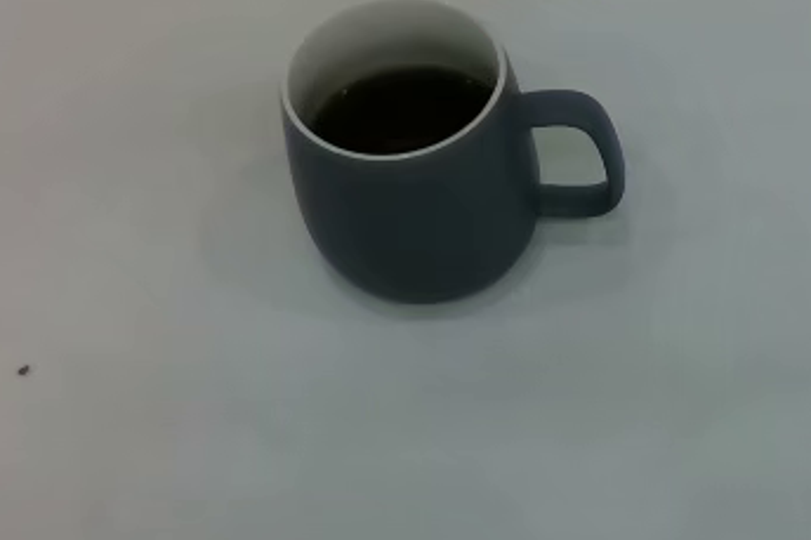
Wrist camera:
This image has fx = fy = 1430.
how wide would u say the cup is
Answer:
9.5 centimeters.
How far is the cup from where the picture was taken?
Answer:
52.7 centimeters.
